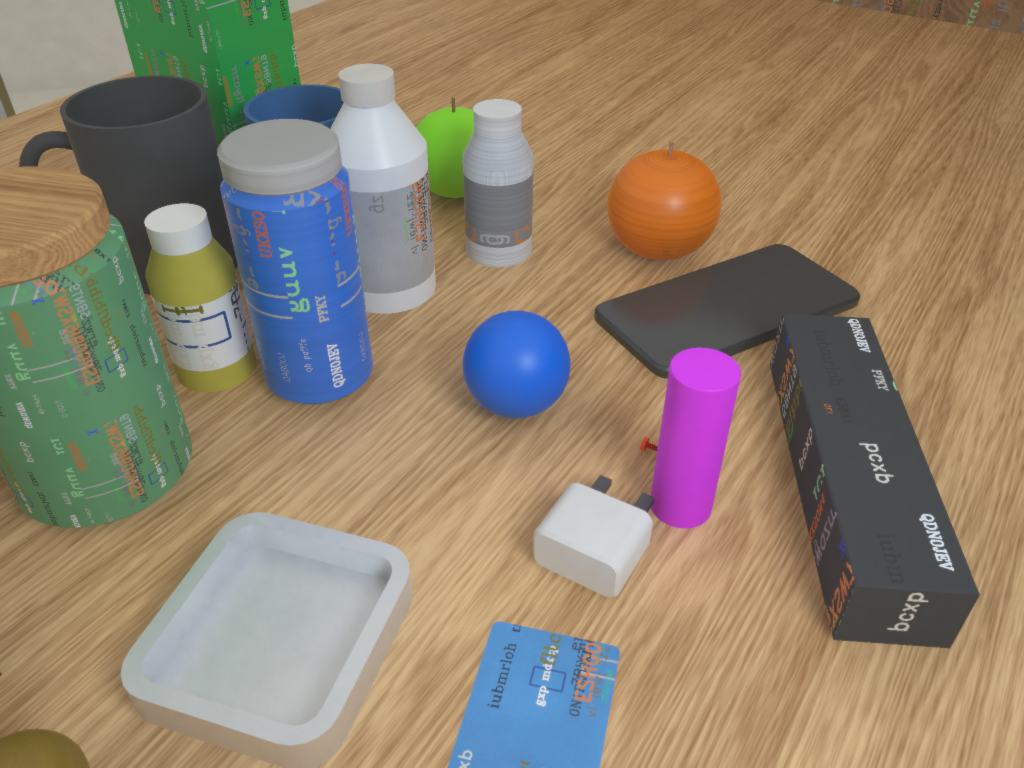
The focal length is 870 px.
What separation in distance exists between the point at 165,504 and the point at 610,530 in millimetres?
214

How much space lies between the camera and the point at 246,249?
0.411 m

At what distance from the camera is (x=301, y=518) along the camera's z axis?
41.1 cm

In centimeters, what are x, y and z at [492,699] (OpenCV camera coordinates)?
(-0.8, 12.3, 33.8)

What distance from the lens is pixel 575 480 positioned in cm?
43.0

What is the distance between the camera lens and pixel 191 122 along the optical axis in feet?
1.666

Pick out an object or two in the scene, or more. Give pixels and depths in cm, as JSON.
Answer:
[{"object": "ball", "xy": [516, 364], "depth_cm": 42.7}, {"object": "phone", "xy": [723, 306], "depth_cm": 53.2}]

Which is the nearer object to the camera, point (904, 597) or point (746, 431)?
point (904, 597)

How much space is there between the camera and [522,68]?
2.853 feet

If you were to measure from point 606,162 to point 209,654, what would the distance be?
499 millimetres

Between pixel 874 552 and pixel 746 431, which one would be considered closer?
pixel 874 552

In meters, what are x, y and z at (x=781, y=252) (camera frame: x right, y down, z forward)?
(0.181, -0.088, 0.581)

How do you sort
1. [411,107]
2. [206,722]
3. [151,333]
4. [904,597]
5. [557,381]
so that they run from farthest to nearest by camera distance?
1. [411,107]
2. [557,381]
3. [151,333]
4. [904,597]
5. [206,722]

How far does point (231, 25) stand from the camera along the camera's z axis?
1.748 feet

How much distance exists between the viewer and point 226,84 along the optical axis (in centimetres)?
54.6

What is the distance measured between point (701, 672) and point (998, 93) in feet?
2.368

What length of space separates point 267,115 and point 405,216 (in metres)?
0.134

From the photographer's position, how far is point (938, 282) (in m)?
0.568
